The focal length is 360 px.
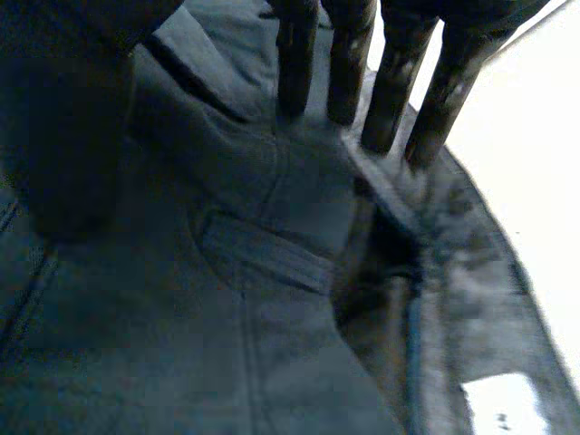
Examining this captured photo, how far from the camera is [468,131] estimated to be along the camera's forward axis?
0.694 metres

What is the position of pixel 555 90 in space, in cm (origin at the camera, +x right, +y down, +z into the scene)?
(45.7, -21.2, 60.3)

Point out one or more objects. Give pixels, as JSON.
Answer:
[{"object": "cloth", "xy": [271, 298]}]

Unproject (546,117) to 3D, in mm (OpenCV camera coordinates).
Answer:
(437, -164, 596)

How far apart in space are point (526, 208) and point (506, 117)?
192 mm

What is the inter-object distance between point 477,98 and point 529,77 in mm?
91

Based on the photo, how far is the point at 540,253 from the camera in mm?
520

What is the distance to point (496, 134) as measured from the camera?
64.9cm

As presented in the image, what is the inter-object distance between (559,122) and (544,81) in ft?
0.321

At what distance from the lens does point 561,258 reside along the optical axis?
49.9cm

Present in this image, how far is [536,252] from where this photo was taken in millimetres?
525

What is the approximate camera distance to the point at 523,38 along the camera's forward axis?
26.95 inches

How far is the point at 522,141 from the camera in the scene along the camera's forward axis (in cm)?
60.7

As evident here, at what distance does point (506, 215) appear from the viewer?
0.577 m

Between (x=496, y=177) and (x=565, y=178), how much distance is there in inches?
3.92
